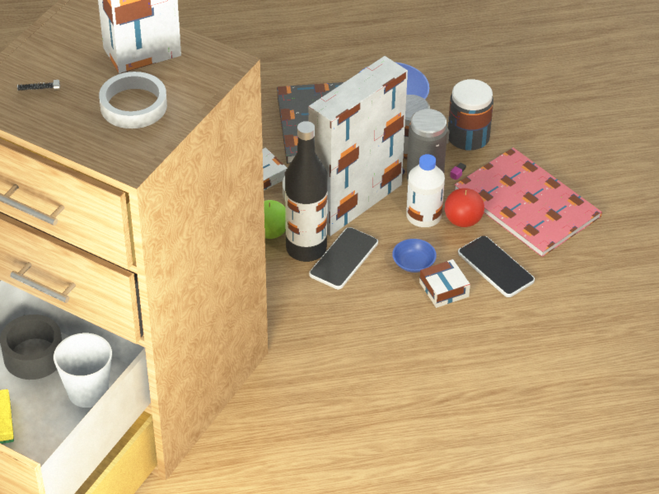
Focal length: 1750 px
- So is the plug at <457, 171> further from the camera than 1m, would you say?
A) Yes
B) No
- A
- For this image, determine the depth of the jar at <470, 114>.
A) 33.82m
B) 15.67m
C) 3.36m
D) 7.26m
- C
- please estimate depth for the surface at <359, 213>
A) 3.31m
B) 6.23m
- A
